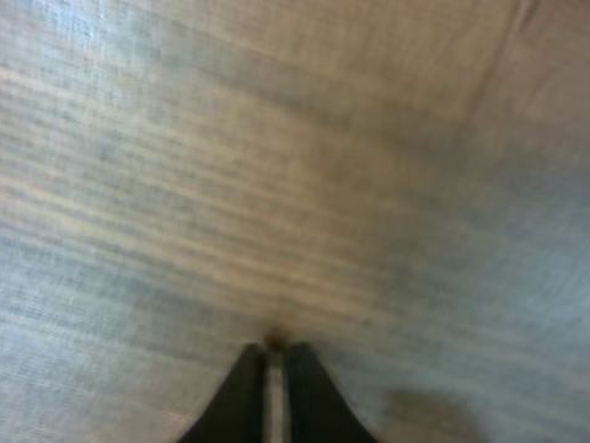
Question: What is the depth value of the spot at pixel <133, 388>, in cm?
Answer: Close to 10.5 cm.

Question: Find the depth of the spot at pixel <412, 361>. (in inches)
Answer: 4.2 in.

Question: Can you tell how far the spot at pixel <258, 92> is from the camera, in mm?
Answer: Estimated at 91 mm.

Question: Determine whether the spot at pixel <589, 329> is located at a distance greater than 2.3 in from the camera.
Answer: Yes

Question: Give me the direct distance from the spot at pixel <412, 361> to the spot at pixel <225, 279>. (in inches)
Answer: My estimate is 2.1 in.

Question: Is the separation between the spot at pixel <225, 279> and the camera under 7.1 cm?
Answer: No

